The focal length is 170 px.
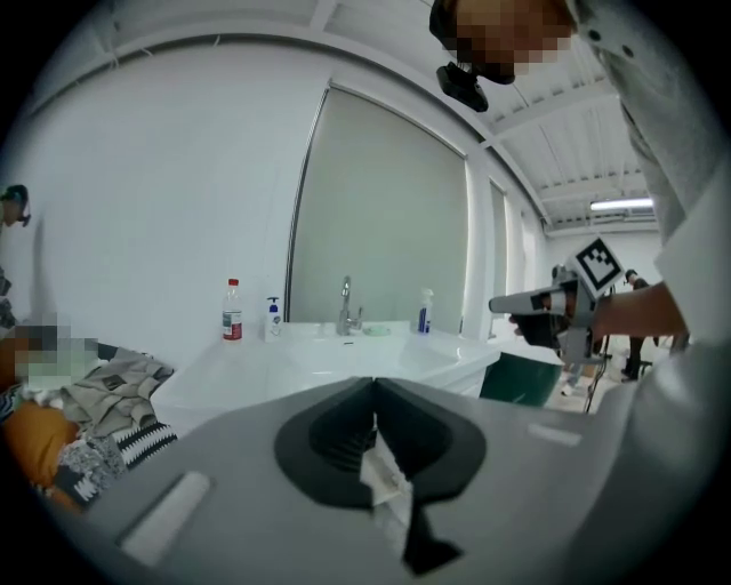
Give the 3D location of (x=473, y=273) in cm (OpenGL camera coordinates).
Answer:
(98.3, 16.9, -146.5)

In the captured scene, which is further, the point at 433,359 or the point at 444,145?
the point at 444,145

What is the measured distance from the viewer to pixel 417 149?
114.9 cm

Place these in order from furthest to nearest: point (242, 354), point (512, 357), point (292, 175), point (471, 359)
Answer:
point (512, 357) → point (292, 175) → point (471, 359) → point (242, 354)

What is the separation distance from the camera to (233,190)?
53.5cm

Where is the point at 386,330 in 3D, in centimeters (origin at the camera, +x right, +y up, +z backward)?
(8.4, -18.0, -77.8)

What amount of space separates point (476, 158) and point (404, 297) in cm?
173.7

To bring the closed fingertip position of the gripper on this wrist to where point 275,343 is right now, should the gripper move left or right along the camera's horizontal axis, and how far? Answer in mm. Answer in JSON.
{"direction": "left", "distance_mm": 340}

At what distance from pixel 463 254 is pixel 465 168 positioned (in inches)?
38.94

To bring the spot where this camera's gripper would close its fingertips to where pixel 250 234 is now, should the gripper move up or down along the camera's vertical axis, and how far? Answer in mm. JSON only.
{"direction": "up", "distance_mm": 280}

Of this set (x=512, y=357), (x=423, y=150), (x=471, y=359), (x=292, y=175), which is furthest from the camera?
(x=423, y=150)

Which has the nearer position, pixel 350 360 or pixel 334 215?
pixel 350 360

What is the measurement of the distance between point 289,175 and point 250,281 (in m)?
0.49

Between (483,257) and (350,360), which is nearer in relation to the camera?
(350,360)

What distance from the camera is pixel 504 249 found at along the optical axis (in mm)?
1895

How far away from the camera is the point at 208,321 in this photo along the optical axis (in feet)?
1.74

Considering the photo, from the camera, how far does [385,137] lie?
1.01 meters

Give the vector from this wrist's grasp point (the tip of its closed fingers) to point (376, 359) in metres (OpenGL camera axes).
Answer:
(0.018, -0.171, -0.438)

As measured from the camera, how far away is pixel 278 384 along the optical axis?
30.8 centimetres

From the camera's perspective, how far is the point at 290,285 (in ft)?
2.76

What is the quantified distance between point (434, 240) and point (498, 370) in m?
1.06

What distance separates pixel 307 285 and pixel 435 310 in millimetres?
983

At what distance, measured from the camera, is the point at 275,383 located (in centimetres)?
30.9

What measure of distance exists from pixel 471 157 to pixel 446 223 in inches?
39.84

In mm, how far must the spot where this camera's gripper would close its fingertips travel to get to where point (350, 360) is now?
445

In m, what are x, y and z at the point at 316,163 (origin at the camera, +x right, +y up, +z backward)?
(-0.295, 0.736, -0.836)

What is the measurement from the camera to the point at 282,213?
25.18 inches
